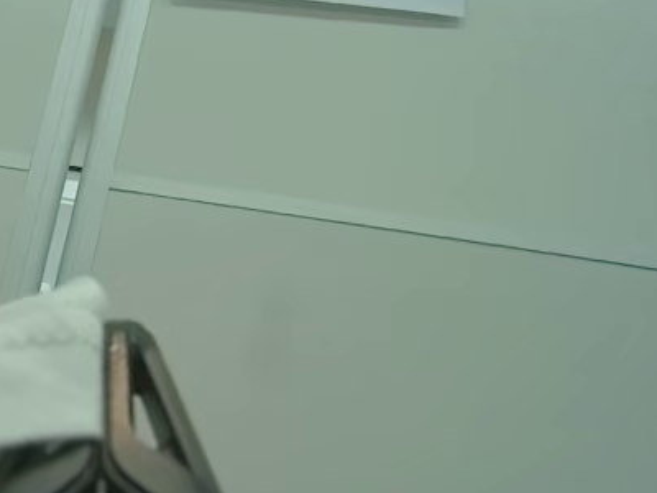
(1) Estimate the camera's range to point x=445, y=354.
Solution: ~77.5 cm
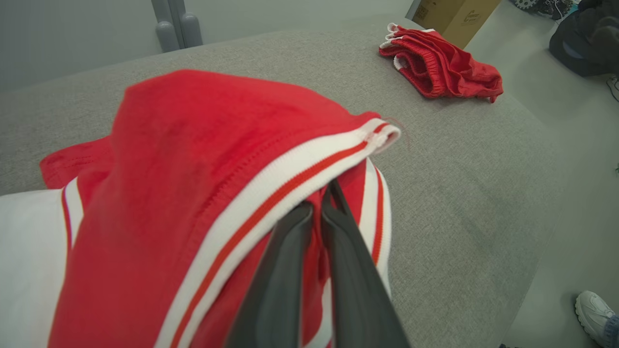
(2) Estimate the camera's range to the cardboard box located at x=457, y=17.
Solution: ~93.8 cm
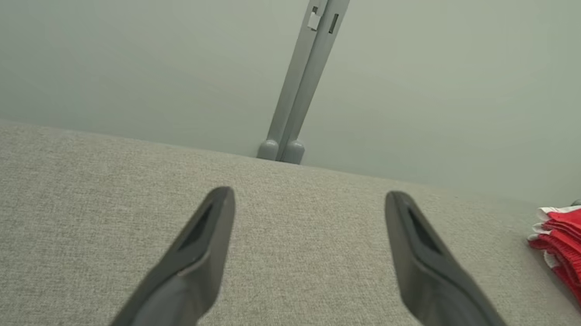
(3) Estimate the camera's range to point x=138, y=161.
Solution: ~33.3 cm
